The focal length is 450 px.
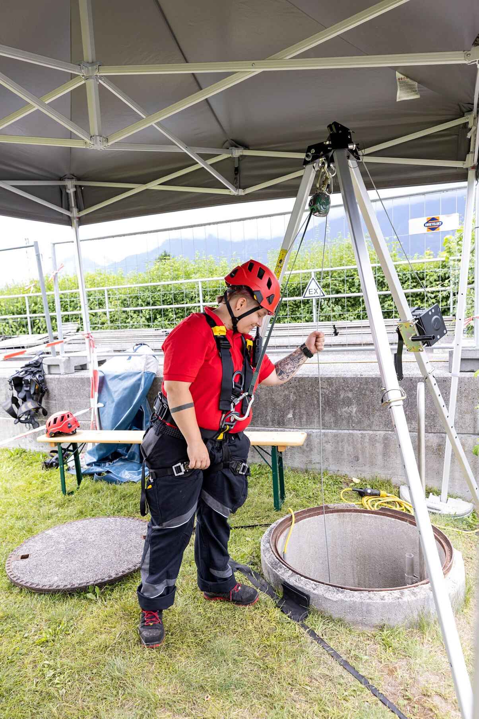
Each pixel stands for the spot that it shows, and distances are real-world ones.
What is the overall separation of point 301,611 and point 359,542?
892 millimetres

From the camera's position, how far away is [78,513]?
409 centimetres

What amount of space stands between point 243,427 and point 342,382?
2.32 m

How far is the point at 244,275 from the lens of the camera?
7.18 feet

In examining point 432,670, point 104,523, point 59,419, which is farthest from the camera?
point 59,419

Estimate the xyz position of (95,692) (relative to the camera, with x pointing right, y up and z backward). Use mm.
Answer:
(-677, -1568, -2102)

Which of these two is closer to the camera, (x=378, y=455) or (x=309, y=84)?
(x=309, y=84)

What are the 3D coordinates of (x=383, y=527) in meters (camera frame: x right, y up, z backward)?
(1.01, -1.17, -3.13)

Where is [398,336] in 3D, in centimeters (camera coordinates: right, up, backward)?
(68, 10, -189)

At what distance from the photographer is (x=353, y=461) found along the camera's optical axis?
14.8 ft

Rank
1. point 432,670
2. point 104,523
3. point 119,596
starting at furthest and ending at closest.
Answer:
1. point 104,523
2. point 119,596
3. point 432,670

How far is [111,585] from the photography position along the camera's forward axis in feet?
9.61

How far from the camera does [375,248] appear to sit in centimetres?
196

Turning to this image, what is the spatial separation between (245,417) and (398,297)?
0.94m

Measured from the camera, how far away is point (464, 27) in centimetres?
208

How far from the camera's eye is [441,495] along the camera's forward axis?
3.86 m

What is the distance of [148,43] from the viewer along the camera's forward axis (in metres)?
3.03

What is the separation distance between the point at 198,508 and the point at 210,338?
1031mm

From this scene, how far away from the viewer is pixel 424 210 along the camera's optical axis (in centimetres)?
584

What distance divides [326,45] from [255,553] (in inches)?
134

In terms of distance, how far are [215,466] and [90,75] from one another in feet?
7.64

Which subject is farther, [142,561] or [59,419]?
[59,419]

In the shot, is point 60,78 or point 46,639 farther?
point 60,78
